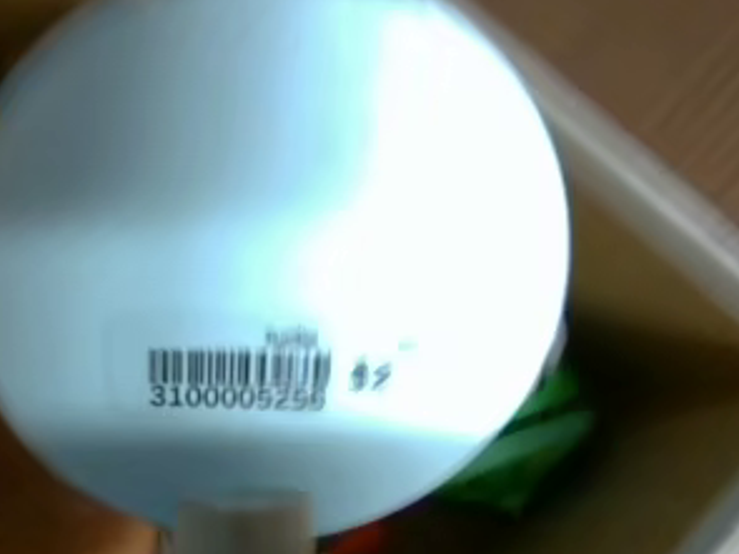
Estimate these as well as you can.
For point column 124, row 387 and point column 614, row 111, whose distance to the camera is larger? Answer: point column 614, row 111
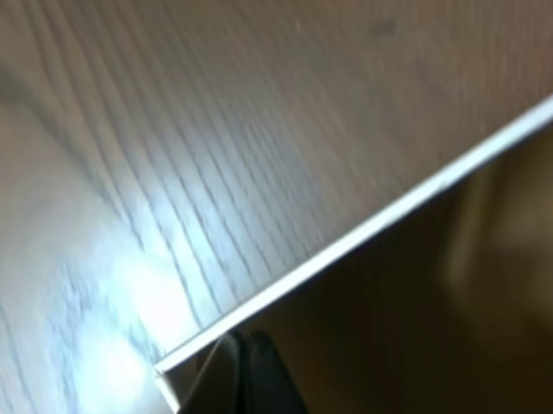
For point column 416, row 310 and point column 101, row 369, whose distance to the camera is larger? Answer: point column 101, row 369
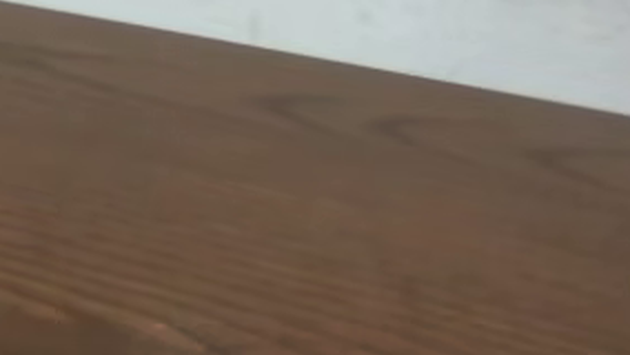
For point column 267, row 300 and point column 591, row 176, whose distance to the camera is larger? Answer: point column 591, row 176
